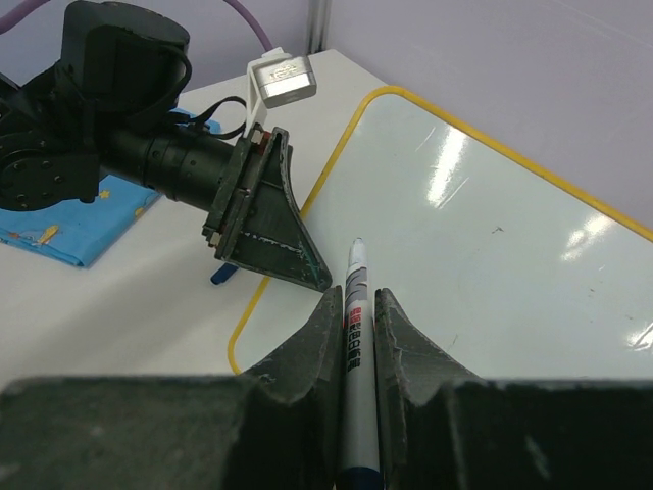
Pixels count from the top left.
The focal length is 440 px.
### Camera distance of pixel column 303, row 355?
about 8.8 centimeters

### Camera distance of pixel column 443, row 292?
about 31.0 centimeters

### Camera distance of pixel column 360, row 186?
about 33.4 centimeters

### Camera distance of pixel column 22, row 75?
about 59.9 centimeters

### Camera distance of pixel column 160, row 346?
about 43.5 centimeters

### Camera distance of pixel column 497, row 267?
about 29.2 centimeters

